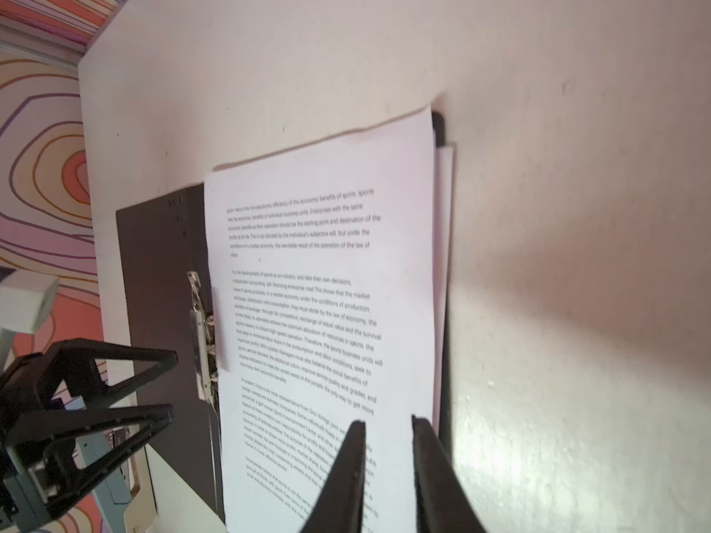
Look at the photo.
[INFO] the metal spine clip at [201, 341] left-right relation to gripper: Left.
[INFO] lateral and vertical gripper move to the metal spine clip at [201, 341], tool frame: 169mm to the left, then 96mm down.
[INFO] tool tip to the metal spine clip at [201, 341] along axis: 158mm.
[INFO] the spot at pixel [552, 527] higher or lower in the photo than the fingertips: Lower.
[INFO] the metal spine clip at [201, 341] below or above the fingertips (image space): Above.
